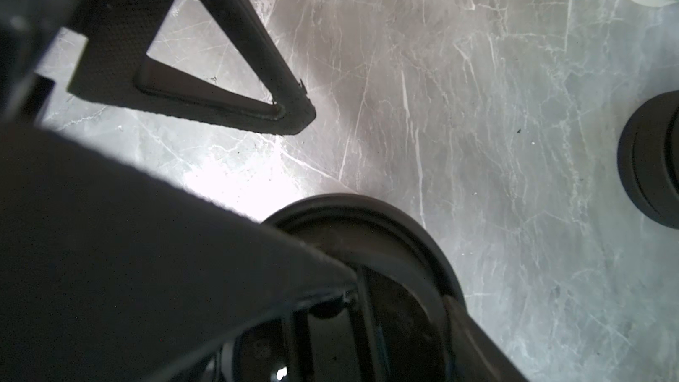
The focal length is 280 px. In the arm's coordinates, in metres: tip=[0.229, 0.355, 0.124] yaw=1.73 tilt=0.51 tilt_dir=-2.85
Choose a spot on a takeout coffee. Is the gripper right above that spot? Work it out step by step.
Takeout coffee: at (377, 238)
Where the gripper would land: (342, 230)
Gap right in the picture ≈ 0.015 m
Gap up in the picture ≈ 0.024 m (measured parallel to the ground, though from here the point appears below the landing spot)
Picture right, in the arm's axes = (cos(yaw), sin(yaw)) = (cos(1.73), sin(1.73)) = (-0.159, 0.987)
Picture up, in the arm's axes = (-sin(yaw), cos(yaw)) = (-0.987, -0.159)
Move = gap right * picture right + gap up * picture up = 0.015 * (-0.159, 0.987) + 0.024 * (-0.987, -0.159) = (-0.026, 0.011) m
New position = tip + move = (0.229, 0.355) + (-0.026, 0.011) = (0.203, 0.366) m
Length of the move = sqrt((-0.026)^2 + 0.011^2) = 0.028 m
Lined up (within 0.02 m)? 0.028 >= 0.02, so no
